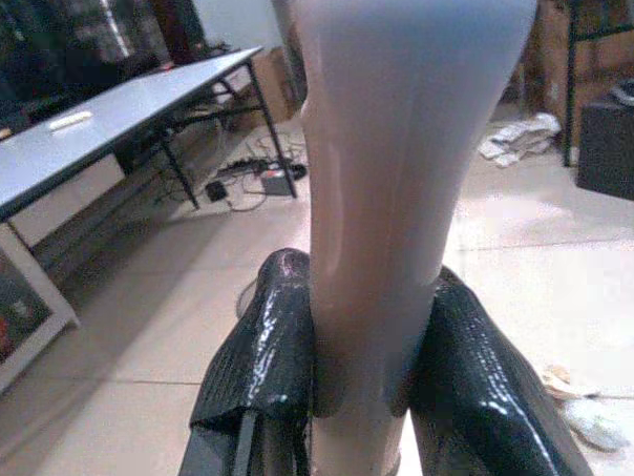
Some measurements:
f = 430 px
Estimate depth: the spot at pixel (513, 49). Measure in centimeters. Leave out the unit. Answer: 6.5
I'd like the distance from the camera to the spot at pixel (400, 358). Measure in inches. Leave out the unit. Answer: 2.7
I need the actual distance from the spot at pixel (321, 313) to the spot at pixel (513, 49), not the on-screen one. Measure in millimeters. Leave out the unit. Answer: 50
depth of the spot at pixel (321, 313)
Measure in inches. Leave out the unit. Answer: 2.5
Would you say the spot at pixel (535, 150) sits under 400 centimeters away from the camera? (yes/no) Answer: Yes.
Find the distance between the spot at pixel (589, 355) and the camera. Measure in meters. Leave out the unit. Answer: 0.895
